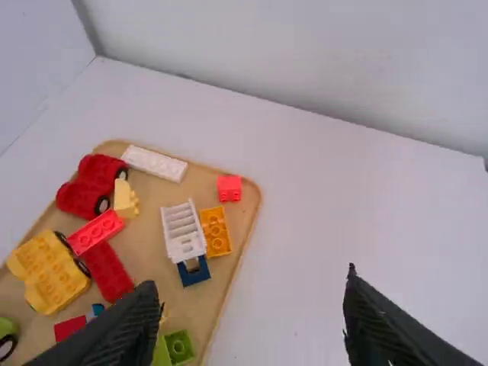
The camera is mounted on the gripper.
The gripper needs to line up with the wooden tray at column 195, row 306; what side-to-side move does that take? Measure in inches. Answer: Approximately 2.5 in to the left.
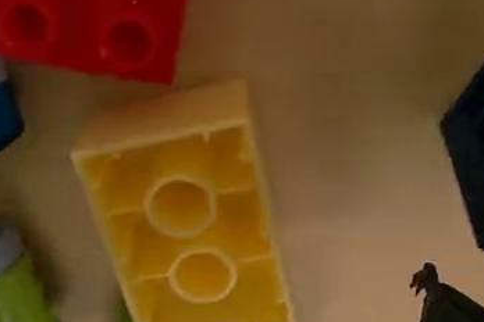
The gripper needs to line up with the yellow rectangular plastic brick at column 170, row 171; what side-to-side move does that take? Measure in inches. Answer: Approximately 0.3 in to the left.
